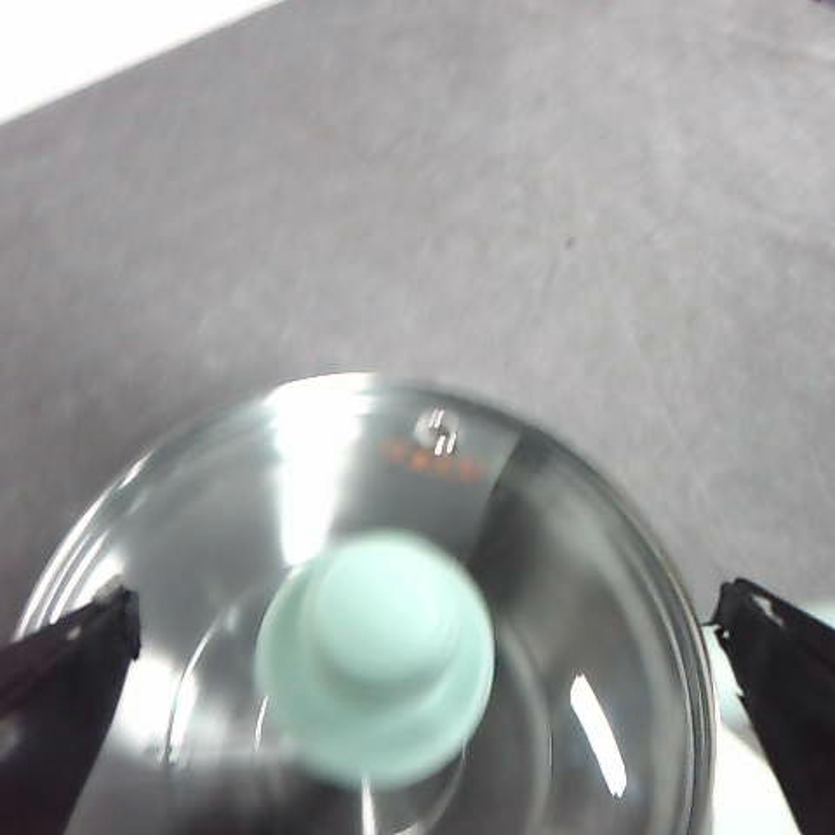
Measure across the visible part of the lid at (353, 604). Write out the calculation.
Physical size ≈ 15.7 cm
Edges: (28, 606), (686, 602)
Apparent size = √((686 − 28)² + (606 − 602)²) = 658 px
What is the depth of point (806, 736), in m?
0.098
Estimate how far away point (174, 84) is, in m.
0.496
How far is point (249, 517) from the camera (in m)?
0.217
